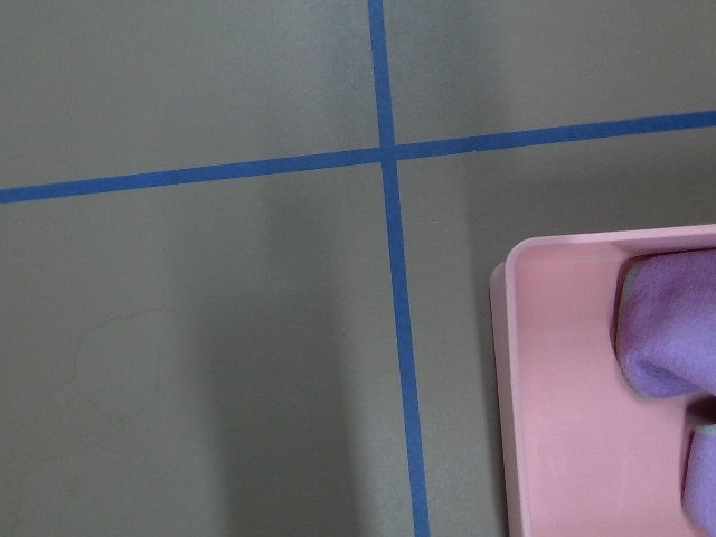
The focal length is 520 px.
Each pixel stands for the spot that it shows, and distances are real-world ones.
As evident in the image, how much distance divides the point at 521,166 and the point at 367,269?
0.398ft

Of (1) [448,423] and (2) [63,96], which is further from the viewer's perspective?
(2) [63,96]

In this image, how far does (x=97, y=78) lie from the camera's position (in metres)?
0.36

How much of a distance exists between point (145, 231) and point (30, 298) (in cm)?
9.6

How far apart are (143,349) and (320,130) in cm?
19.3

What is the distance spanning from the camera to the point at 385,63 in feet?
1.14

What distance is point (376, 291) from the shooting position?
0.34 metres

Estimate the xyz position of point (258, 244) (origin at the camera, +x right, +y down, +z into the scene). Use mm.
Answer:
(-68, -15, 351)

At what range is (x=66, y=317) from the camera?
359mm

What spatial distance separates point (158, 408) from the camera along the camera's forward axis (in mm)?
354

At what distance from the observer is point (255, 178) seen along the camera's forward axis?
1.153 feet

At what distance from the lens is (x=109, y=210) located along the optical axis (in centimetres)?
35.8

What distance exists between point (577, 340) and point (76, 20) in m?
0.41

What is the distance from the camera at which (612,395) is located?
33.0 cm

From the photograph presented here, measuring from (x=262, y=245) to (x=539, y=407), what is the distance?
21.1 centimetres

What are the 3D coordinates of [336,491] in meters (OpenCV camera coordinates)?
(-0.015, 0.150, 0.344)

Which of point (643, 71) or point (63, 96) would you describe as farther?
point (63, 96)

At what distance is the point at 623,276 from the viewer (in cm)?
33.0

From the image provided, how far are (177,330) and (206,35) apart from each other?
0.20 m

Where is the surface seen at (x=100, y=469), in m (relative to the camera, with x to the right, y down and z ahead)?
(-0.179, 0.140, 0.356)
